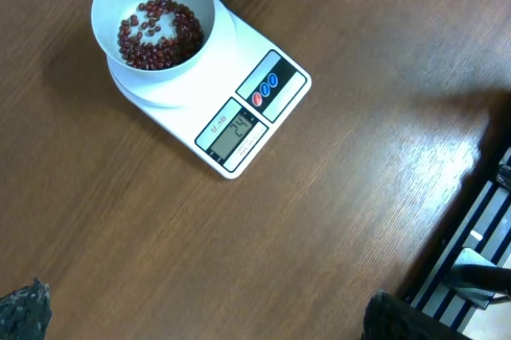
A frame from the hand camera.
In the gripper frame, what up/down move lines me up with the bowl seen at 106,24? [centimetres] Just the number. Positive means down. -7.1
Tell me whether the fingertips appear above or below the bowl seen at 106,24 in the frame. below
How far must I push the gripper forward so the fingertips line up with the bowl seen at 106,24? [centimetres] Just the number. 31.0
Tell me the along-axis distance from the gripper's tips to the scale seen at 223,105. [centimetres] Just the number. 30.8
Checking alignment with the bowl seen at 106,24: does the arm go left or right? left
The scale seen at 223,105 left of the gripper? no
